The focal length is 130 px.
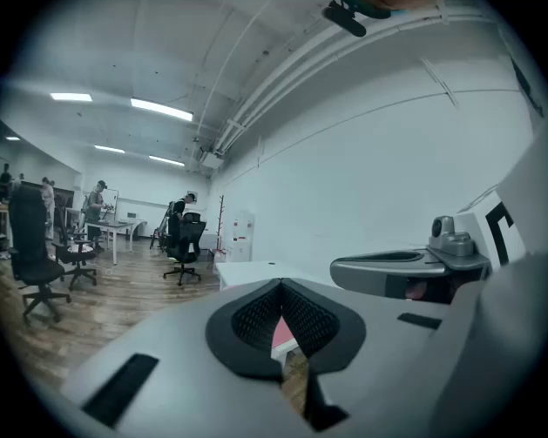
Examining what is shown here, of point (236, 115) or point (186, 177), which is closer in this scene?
point (236, 115)

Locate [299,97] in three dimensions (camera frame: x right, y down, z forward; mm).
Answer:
(397, -1970, 1635)

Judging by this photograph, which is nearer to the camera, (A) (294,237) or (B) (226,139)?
(A) (294,237)

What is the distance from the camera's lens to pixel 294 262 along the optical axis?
1.329 meters

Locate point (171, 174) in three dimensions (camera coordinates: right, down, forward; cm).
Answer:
(-397.0, -169.6, 419.8)

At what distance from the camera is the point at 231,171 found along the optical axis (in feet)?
10.989

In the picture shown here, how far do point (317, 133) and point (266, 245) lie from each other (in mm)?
1536

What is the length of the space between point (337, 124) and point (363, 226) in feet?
3.518

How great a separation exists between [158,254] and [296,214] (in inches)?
145.24

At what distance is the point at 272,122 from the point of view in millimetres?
2147

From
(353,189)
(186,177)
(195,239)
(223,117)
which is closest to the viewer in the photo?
(353,189)

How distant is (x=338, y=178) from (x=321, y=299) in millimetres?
1211

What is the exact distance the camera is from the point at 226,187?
3472mm

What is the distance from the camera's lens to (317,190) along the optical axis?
1.230 meters

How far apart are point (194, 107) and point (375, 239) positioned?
143.20 inches

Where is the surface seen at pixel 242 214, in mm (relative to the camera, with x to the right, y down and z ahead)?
(-492, -68, 2032)

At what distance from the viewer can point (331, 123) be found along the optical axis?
1158 millimetres

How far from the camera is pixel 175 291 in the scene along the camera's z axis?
156.7 cm

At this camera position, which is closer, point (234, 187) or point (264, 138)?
point (264, 138)

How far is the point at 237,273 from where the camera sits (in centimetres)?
88.0

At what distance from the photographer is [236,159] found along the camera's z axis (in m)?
3.171

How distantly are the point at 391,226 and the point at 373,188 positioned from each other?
1.022ft

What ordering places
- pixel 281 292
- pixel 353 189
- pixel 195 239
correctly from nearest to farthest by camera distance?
pixel 281 292 < pixel 353 189 < pixel 195 239
